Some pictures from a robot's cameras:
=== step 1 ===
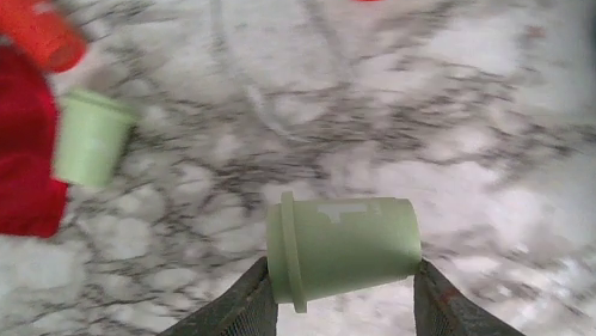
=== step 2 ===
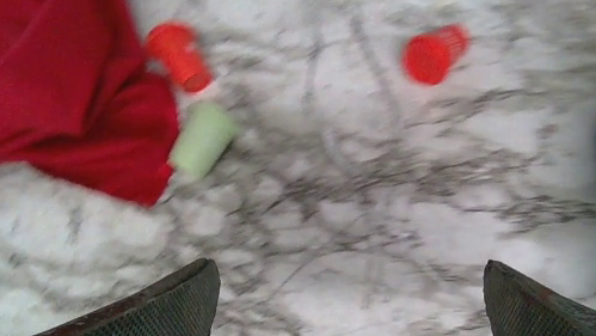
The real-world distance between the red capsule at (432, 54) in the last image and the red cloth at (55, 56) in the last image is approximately 22.8 cm.
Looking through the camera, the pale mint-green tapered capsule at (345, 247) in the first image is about 13.2 cm away.
